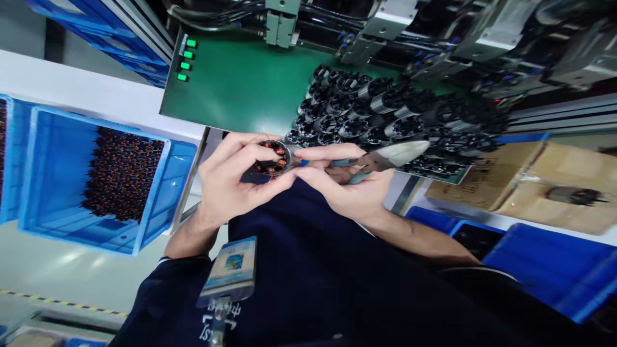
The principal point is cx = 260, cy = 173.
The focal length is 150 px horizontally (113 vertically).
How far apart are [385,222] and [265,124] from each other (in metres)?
0.406

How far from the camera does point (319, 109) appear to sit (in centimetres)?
35.8

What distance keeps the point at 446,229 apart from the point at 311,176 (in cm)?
67.6

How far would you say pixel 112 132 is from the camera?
501mm

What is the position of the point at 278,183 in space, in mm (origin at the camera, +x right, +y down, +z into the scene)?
(19, 14, 164)

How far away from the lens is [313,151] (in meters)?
0.133

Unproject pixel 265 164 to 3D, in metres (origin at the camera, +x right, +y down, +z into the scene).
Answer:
(0.005, -0.014, 0.170)

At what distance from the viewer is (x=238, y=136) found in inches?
6.14

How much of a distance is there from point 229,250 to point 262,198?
0.505ft

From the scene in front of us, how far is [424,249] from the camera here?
22.3 cm

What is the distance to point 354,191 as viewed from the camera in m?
0.150

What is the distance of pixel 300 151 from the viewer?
0.135 metres

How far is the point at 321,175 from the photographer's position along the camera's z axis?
0.467 ft

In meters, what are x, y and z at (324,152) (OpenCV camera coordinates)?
(0.055, -0.025, 0.132)

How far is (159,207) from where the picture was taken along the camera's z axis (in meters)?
0.470

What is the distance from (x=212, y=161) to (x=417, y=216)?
0.788m
